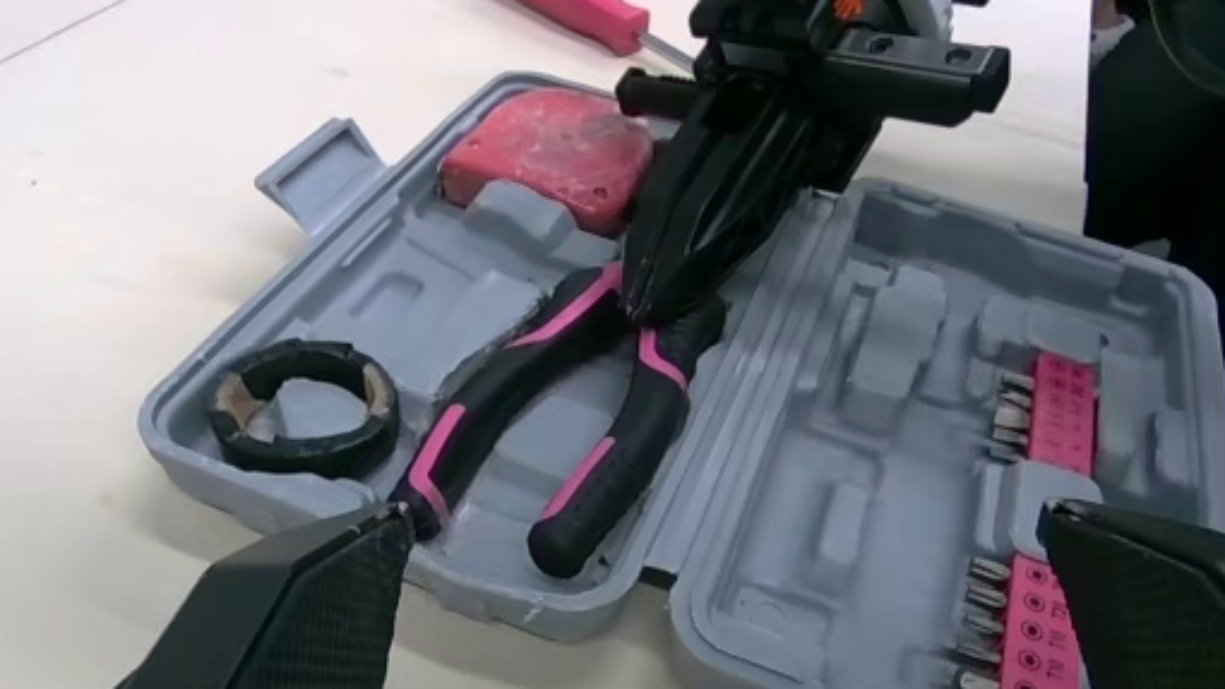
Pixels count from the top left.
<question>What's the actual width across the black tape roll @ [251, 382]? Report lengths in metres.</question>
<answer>0.04m</answer>
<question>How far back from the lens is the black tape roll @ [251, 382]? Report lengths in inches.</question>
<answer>9in</answer>
